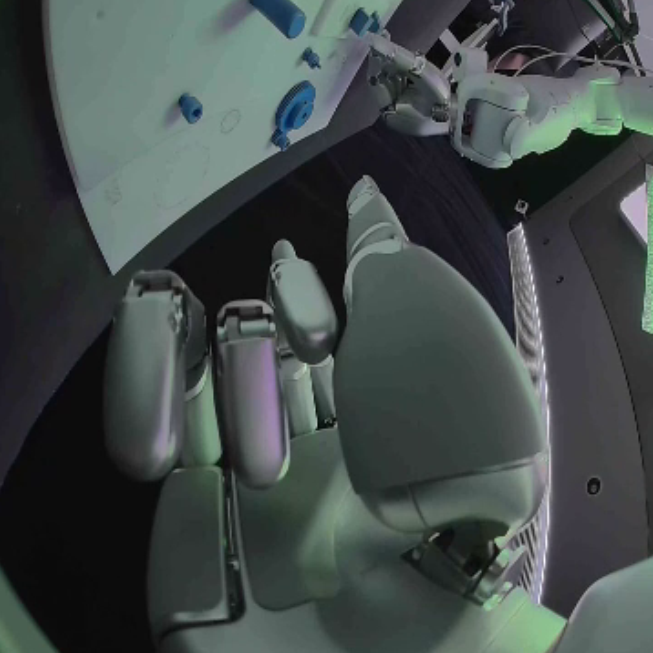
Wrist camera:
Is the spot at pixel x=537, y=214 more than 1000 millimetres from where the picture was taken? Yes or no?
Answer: Yes
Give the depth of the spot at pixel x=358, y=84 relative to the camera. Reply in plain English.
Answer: Depth: 365 millimetres.
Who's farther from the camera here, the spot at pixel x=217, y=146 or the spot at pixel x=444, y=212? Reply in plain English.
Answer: The spot at pixel x=444, y=212 is further.
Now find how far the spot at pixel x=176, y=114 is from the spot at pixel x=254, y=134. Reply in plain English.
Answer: My estimate is 130 millimetres.
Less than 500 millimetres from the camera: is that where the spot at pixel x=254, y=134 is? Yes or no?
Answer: Yes
